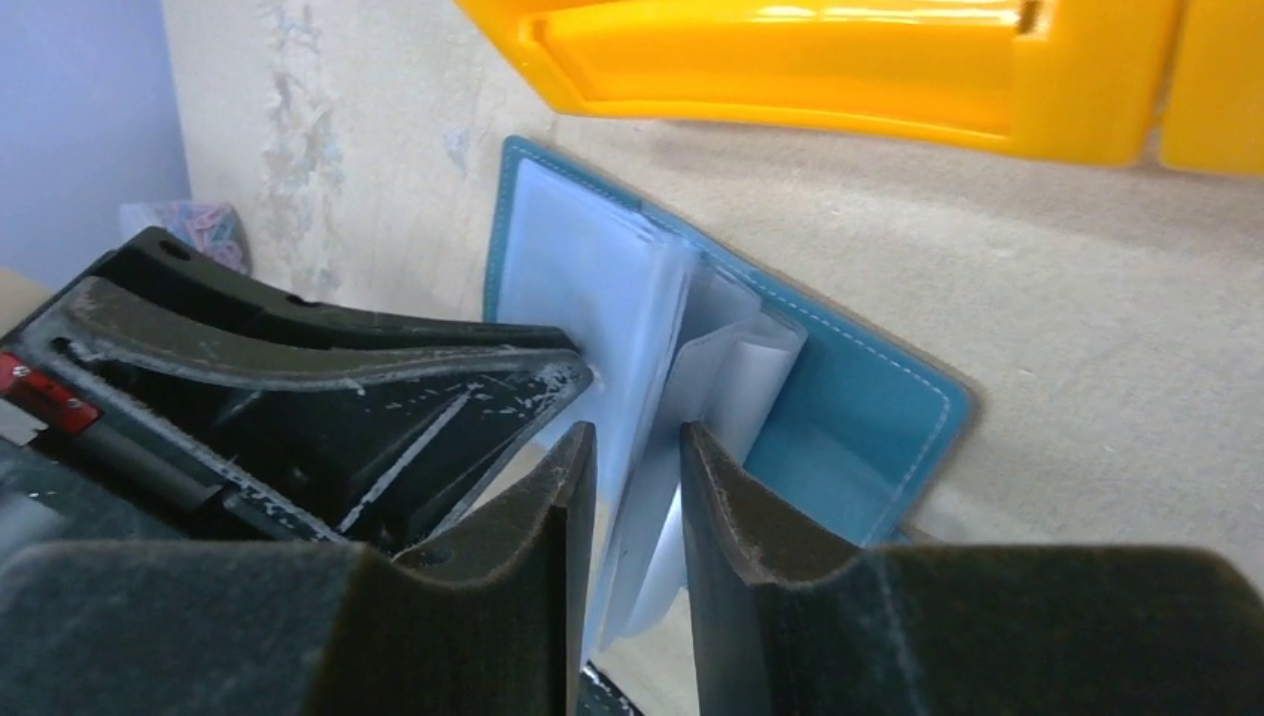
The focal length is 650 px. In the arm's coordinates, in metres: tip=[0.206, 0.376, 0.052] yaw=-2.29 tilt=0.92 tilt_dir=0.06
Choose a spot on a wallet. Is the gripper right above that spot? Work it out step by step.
Wallet: at (713, 346)
Going straight down, the gripper lands at: (673, 419)
Error right in the image: about 0.004 m
Error up in the image: about 0.017 m
Image right, in the arm's axes = (cos(yaw), sin(yaw)) = (cos(-2.29), sin(-2.29)) = (-0.659, -0.752)
Image up, in the arm's axes = (-sin(yaw), cos(yaw)) = (0.752, -0.659)
Move = error right * image right + error up * image up = 0.004 * (-0.659, -0.752) + 0.017 * (0.752, -0.659) = (0.010, -0.014) m
New position = tip + move = (0.206, 0.376) + (0.010, -0.014) = (0.216, 0.362) m
Distance to move = sqrt(0.010^2 + (-0.014)^2) = 0.017 m
Lined up (within 0.02 m)? 0.017 < 0.02, so yes
